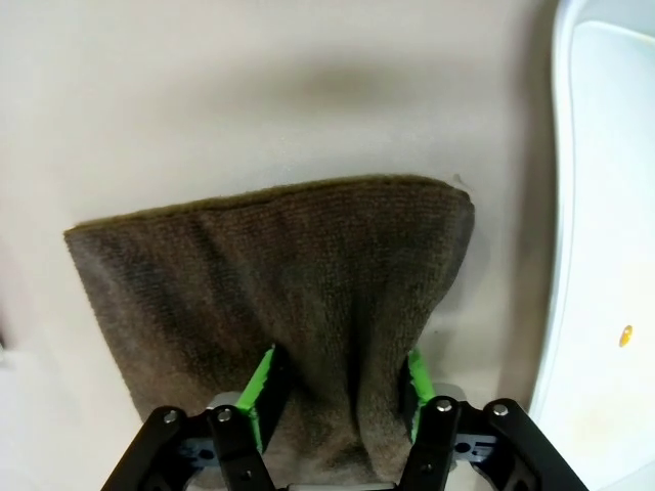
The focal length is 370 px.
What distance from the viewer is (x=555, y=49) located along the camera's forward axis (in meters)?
0.089

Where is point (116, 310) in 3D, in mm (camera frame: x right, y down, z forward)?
(-92, 25, 143)

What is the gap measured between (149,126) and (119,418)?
154mm

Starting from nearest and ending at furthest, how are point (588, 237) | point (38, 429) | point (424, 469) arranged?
point (424, 469) → point (588, 237) → point (38, 429)

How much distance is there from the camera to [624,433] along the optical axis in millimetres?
174

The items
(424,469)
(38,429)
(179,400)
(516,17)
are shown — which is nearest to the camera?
(424,469)

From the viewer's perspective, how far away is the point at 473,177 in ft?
0.423

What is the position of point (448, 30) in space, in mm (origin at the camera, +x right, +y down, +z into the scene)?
(43, -79, 112)

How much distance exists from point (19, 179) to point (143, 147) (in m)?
0.073

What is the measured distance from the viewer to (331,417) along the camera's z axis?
149mm

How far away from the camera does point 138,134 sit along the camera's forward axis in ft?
0.407

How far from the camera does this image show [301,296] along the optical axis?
0.134 meters

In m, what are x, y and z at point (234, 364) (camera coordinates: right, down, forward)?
(-0.038, 0.046, 0.147)

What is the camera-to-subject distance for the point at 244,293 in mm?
138

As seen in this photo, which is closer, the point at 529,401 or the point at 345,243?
the point at 345,243

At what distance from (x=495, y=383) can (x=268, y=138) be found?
14.7 centimetres

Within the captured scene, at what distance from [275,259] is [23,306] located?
0.145 metres

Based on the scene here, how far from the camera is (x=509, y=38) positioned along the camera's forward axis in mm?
112

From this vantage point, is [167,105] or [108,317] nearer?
[167,105]

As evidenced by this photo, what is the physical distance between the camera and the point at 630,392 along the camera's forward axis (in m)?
0.162

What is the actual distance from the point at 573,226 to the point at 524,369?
0.236 ft

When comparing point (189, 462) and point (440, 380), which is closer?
point (189, 462)

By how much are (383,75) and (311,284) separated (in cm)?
7.8
